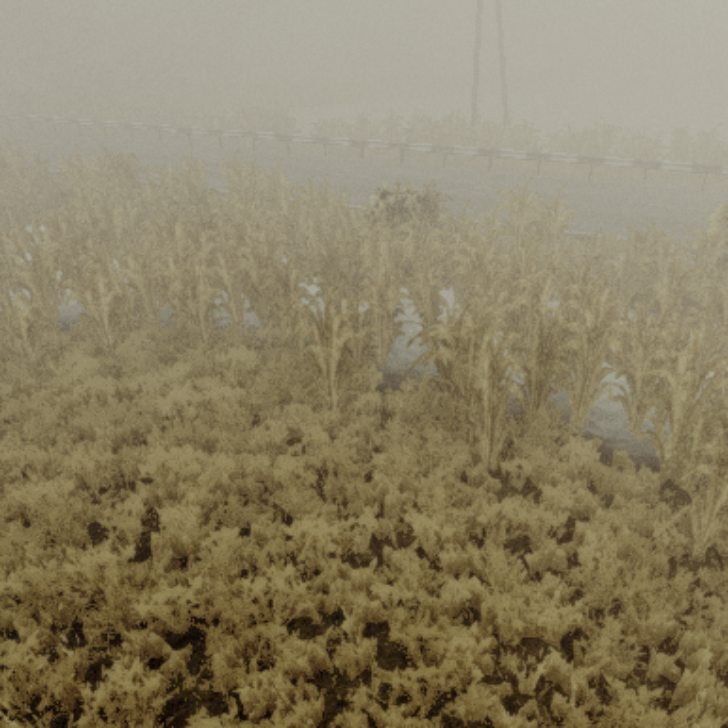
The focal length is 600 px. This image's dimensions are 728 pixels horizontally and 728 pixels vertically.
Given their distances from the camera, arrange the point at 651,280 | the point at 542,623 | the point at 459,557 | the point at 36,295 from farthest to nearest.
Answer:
1. the point at 651,280
2. the point at 36,295
3. the point at 459,557
4. the point at 542,623

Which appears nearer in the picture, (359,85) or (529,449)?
(529,449)

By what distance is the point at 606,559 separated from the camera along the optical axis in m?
5.86

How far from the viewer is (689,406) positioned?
23.4 feet

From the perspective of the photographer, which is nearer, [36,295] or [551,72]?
[36,295]

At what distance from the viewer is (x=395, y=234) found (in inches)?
539

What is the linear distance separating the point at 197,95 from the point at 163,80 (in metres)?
7.72

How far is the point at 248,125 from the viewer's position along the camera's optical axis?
32.0 m

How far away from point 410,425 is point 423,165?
20111 mm

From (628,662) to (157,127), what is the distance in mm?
34059

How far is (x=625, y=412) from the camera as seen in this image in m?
9.15

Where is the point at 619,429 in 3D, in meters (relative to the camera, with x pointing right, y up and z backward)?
(3.87, -1.00, -8.70)

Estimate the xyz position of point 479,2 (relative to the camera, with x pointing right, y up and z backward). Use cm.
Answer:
(535, 1583, -2862)

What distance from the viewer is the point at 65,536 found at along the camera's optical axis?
685 centimetres

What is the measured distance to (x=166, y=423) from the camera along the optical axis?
8.73 meters

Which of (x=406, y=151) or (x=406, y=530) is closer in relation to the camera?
(x=406, y=530)

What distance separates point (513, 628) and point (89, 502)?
515cm

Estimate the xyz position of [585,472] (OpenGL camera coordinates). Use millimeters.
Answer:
(2863, -1408, -7406)

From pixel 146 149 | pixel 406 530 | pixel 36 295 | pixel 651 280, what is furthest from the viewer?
pixel 146 149

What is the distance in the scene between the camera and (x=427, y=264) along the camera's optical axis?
11.8 m

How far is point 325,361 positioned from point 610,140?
1985 cm

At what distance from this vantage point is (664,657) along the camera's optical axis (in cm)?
490
